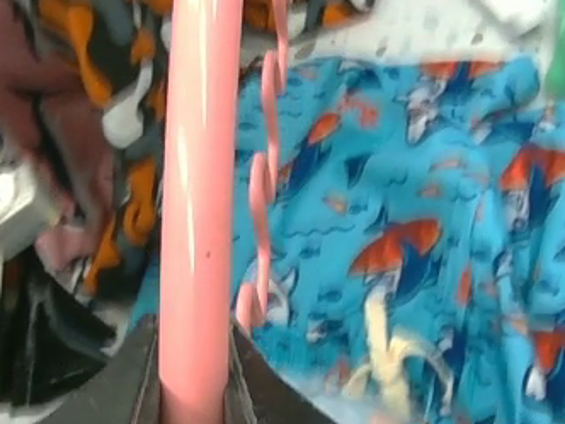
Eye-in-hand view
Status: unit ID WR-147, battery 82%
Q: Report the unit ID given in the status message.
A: The unit ID is WR-147.
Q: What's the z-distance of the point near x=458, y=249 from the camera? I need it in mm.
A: 464 mm
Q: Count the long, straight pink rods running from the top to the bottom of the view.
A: Just one.
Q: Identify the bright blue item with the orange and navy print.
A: It is a piece of fabric or clothing printed with sea creatures.
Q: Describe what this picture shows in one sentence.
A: A blurry close-up shows a long pink rod-like object in front of blue fabric printed with sea creatures, with dark, orange and white patterned fabric to the left.
